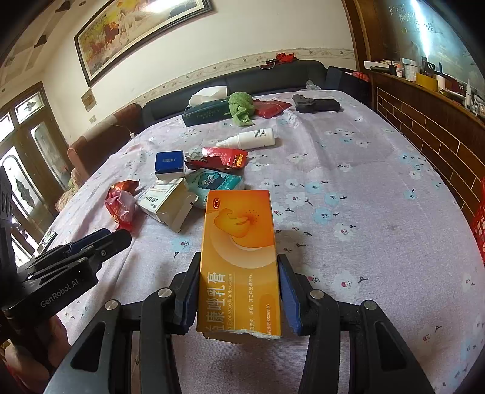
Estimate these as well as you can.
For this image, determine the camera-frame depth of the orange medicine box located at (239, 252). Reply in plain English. Roughly 109 millimetres from the viewpoint.
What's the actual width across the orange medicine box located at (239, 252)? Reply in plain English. Probably around 45 millimetres.
